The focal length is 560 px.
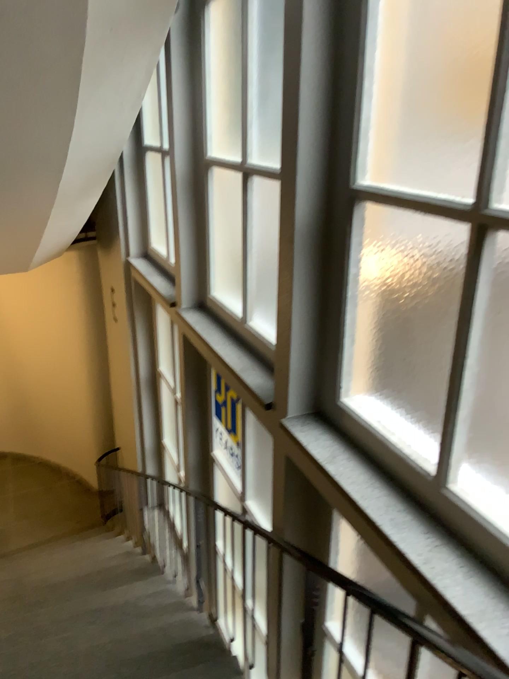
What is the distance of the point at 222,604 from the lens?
11.0 feet

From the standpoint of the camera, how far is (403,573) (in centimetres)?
171

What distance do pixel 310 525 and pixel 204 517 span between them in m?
1.78

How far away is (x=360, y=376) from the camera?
233 centimetres

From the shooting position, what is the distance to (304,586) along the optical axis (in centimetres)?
239

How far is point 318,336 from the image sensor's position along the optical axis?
7.70 feet

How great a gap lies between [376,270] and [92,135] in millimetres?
1833

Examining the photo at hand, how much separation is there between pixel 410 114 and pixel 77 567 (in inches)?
179

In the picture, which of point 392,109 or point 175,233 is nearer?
point 392,109

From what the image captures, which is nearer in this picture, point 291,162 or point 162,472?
point 291,162

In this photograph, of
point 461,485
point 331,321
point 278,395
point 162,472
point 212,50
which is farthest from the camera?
point 162,472

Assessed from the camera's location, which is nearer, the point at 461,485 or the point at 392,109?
the point at 461,485

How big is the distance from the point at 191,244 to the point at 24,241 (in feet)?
5.27

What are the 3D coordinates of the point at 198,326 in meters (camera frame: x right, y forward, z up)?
(-0.34, 3.53, 0.04)

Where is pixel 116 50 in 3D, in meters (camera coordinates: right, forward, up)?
(-0.59, 2.44, 1.22)

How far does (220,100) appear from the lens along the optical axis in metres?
3.49

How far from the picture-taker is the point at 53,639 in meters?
3.55

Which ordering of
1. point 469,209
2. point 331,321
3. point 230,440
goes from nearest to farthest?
point 469,209 < point 331,321 < point 230,440

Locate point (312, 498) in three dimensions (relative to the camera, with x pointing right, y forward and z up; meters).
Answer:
(0.27, 2.60, -0.77)

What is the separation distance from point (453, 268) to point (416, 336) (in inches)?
11.8

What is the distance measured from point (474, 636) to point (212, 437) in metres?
2.74

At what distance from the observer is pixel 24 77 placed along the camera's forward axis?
2387 millimetres

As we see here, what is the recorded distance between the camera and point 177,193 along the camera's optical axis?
367 cm
